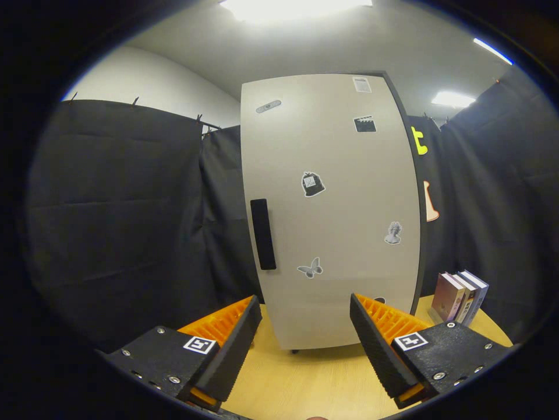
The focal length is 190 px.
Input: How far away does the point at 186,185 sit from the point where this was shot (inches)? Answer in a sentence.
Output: The point at 186,185 has a depth from the camera of 40 in.
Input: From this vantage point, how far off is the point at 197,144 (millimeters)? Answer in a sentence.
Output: Measured from the camera, the point at 197,144 is 1121 mm away.
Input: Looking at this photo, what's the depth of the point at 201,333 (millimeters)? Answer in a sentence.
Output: The point at 201,333 is at a depth of 85 mm.
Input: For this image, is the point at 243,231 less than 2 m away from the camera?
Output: yes
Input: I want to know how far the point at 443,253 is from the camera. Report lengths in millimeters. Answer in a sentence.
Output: The z-distance from the camera to the point at 443,253 is 782 mm.
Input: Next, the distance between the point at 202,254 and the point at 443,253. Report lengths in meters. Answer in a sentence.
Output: Measured point to point, the point at 202,254 and the point at 443,253 are 1.40 m apart.
